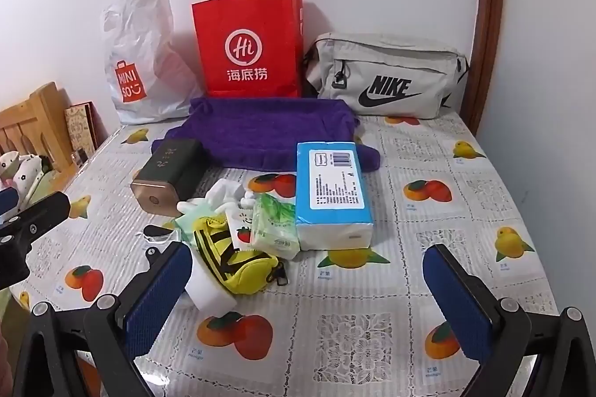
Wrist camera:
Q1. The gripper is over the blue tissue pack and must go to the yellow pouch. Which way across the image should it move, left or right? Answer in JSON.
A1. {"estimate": "left"}

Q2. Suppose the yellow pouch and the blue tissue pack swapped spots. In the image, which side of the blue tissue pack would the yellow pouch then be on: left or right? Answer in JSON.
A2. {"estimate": "right"}

